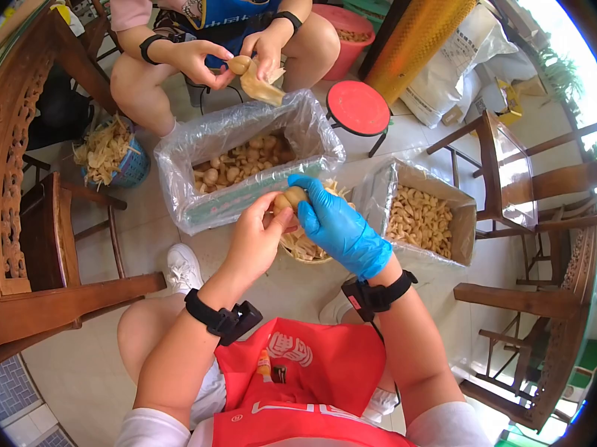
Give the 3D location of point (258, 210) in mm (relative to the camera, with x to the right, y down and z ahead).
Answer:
(-49, -16, 278)

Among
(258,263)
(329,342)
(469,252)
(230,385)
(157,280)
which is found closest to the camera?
(258,263)

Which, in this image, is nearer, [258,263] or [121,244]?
[258,263]

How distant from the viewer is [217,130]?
51.2 centimetres

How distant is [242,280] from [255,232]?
0.056 metres

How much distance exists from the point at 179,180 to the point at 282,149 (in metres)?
0.414

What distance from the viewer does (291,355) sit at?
475mm

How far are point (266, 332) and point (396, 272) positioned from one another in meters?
0.384

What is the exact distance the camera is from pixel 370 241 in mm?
277

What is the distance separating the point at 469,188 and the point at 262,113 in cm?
107.8

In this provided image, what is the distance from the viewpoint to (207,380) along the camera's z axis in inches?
11.73

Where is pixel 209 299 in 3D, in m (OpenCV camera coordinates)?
(-0.098, 0.085, 0.231)

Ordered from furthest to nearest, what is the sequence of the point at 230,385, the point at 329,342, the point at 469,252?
the point at 469,252, the point at 329,342, the point at 230,385

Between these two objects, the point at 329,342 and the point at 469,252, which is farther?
the point at 469,252

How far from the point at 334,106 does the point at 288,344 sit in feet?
2.318

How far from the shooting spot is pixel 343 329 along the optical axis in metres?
0.431

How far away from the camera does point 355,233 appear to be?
0.278m

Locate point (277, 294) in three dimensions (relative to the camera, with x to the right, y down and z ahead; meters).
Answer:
(-0.073, 0.253, 0.789)

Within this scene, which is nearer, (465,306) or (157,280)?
(157,280)

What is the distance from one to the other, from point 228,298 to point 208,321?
3.8 centimetres

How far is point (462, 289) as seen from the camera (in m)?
0.765

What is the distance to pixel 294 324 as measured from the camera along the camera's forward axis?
1.714 ft

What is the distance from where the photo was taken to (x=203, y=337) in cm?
22.3
